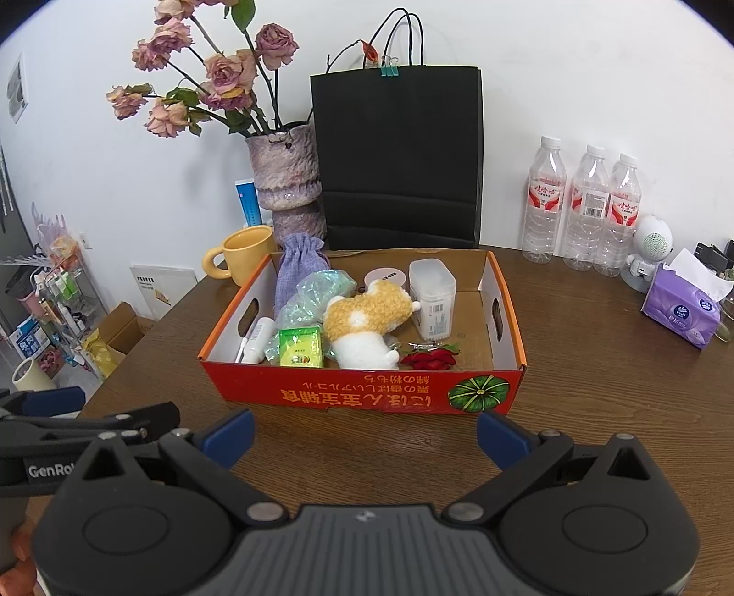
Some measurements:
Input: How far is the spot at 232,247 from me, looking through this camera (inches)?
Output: Somewhere near 22 in.
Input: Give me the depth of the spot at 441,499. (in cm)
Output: Depth: 27 cm.
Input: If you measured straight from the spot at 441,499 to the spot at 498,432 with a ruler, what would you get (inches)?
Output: That's roughly 8 in.
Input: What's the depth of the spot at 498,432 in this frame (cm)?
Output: Somewhere near 11 cm.
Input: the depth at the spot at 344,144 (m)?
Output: Close to 0.46 m.
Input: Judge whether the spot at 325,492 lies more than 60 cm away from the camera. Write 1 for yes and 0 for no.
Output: 0
